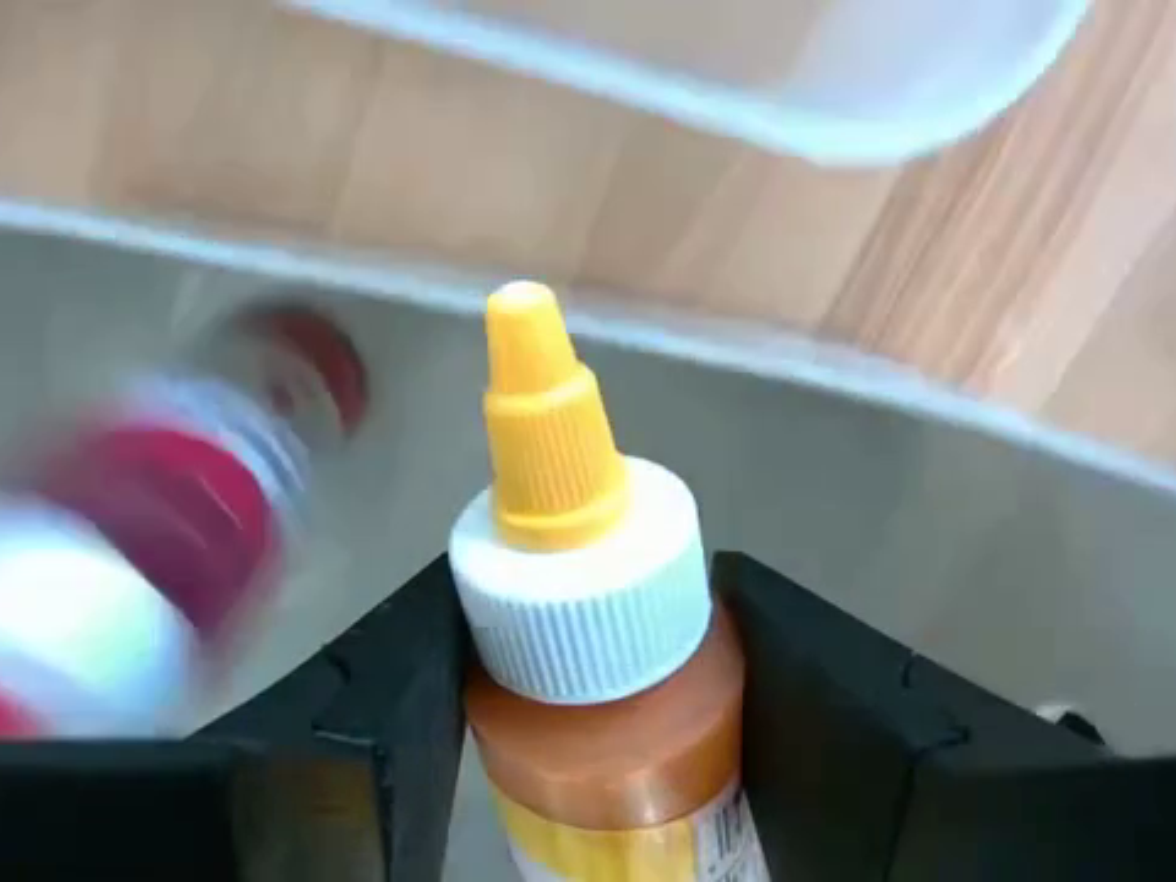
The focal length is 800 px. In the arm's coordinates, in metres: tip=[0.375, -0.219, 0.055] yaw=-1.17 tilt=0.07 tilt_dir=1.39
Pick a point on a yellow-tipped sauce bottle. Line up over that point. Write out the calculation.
Yellow-tipped sauce bottle: pixel (579, 611)
Going straight down, the gripper lands at: (587, 587)
Offset right in the picture ≈ -0.002 m
Offset up in the picture ≈ 0.013 m (as if seen from straight overhead; perspective puts the point's pixel below the landing spot)
Picture right, in the arm's axes = (cos(yaw), sin(yaw)) = (cos(-1.17), sin(-1.17)) = (0.390, -0.921)
Picture up, in the arm's axes = (-sin(yaw), cos(yaw)) = (0.921, 0.390)
Move = offset right * picture right + offset up * picture up = -0.002 * (0.390, -0.921) + 0.013 * (0.921, 0.390) = (0.011, 0.007) m
Goal = tip + move = (0.375, -0.219) + (0.011, 0.007) = (0.386, -0.212) m
Length of the move = sqrt(0.011^2 + 0.007^2) = 0.013 m
Lined up before moving (within 0.02 m)? 0.013 < 0.02, so yes
